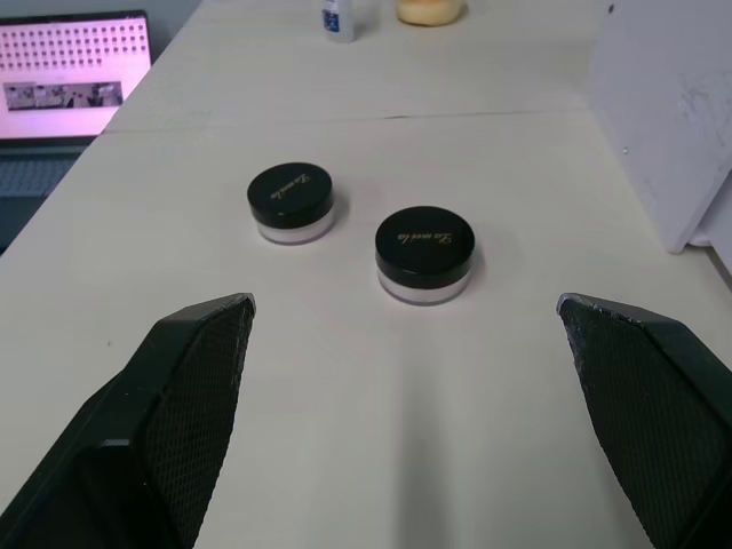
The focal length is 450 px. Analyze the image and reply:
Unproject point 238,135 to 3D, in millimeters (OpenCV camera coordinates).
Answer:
(-103, -112, 375)

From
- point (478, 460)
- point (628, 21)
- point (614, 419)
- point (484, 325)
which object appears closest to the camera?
point (614, 419)

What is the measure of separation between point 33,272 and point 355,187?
0.212 m

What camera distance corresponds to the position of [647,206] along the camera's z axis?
0.272m

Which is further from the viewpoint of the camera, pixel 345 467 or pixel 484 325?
pixel 484 325

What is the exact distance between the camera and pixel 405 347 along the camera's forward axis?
0.728 feet

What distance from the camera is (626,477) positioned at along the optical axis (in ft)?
0.249

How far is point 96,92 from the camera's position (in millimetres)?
829

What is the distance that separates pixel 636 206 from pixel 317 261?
0.202 metres

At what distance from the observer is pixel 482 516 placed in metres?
0.168

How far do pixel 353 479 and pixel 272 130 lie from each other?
28.8 centimetres

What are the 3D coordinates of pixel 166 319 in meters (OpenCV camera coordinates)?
(-0.034, 0.008, 0.077)

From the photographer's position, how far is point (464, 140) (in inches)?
13.47

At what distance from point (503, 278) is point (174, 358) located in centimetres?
20.8

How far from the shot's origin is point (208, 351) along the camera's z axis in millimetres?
76

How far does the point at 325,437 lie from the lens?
19.3 cm

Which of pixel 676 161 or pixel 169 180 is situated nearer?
pixel 676 161

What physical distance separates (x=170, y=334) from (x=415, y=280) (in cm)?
16.7

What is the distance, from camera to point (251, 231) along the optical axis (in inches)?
11.39

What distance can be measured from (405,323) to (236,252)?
116 mm

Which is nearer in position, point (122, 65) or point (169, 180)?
point (169, 180)

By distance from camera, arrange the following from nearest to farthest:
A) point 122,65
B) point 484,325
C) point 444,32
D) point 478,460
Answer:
point 478,460
point 484,325
point 444,32
point 122,65

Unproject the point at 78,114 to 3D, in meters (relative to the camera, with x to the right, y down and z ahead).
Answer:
(-0.537, -0.292, 0.847)
